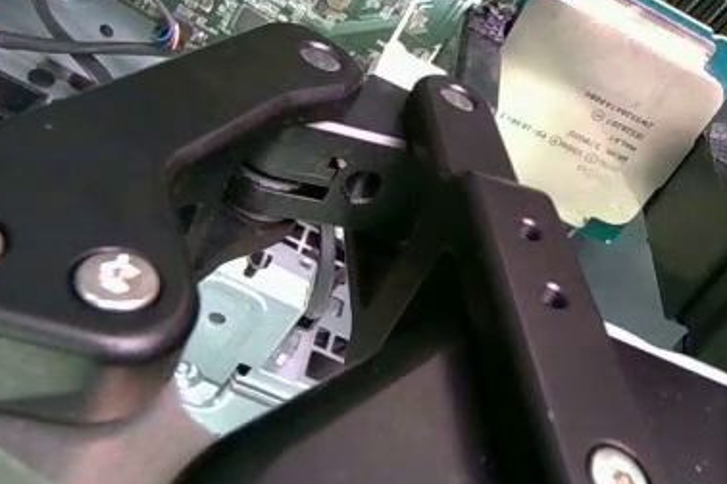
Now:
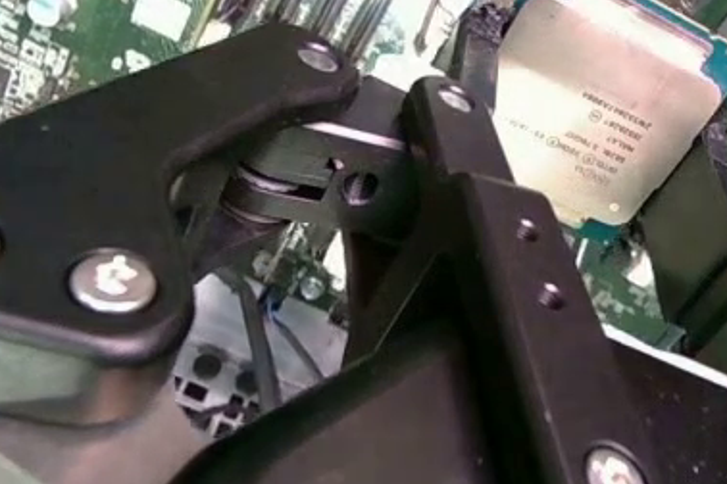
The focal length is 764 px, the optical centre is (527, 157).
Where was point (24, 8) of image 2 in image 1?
out of view
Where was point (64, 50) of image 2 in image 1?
out of view
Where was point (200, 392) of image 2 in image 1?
hidden
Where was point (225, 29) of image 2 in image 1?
out of view
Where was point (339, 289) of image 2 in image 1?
hidden
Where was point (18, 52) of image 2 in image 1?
out of view
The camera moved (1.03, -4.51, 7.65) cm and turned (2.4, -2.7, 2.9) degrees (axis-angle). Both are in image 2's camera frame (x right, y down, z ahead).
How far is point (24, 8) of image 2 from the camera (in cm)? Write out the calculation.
Match in image 1: out of view, so can't triangulate
Depth by eye ≈ 20.2 cm
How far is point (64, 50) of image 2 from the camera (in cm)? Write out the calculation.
Match in image 1: out of view, so can't triangulate
Depth by eye ≈ 20.9 cm
